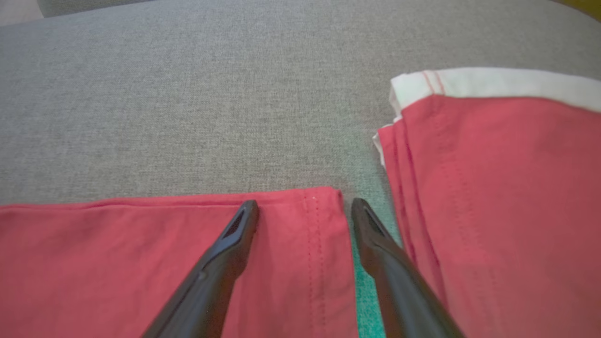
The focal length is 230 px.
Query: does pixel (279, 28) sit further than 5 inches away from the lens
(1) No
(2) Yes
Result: 2
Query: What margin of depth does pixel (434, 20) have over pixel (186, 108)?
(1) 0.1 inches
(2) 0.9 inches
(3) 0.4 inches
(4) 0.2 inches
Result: 2
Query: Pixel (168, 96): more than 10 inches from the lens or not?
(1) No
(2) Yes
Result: 1
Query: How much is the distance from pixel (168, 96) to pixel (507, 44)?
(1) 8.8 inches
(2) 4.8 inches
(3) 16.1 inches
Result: 1
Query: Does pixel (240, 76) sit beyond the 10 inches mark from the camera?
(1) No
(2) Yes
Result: 1
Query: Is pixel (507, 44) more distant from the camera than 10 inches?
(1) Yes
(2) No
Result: 2
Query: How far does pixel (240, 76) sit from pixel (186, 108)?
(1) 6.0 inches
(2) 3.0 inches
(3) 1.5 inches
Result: 3
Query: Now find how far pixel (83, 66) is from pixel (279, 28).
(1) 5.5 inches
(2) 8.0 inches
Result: 1
